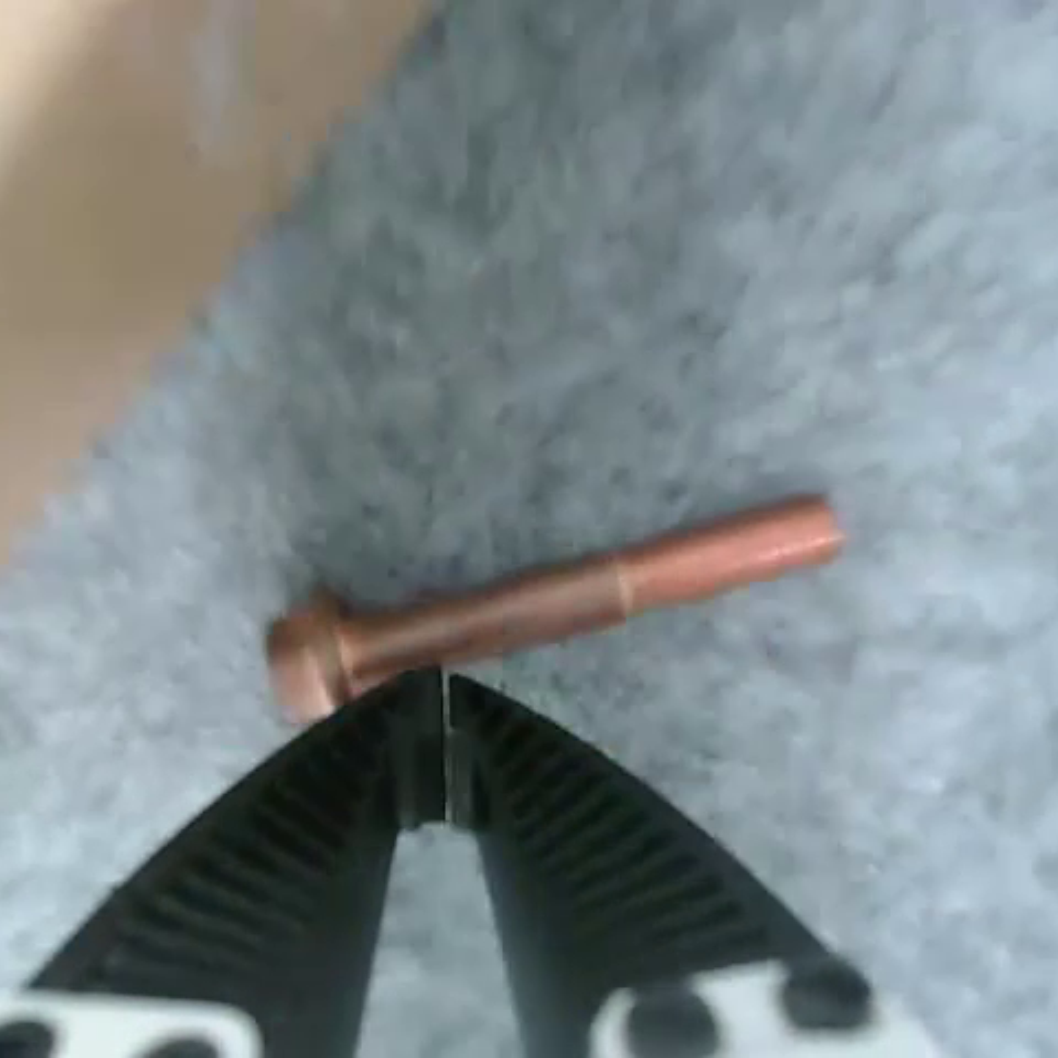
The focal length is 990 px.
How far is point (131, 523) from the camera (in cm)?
13.7
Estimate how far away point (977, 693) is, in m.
0.142
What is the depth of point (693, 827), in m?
0.098
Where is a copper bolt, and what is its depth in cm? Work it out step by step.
Location: (560, 600)
Edge pixels: (269, 672), (825, 498)
Size in pixels = √((825 - 269)² + (672 - 498)²) = 583 px
Real size ≈ 7.9 cm
Distance = focal length · real size / size in pixels = 990 · 7.9 / 583 = 13.4 cm
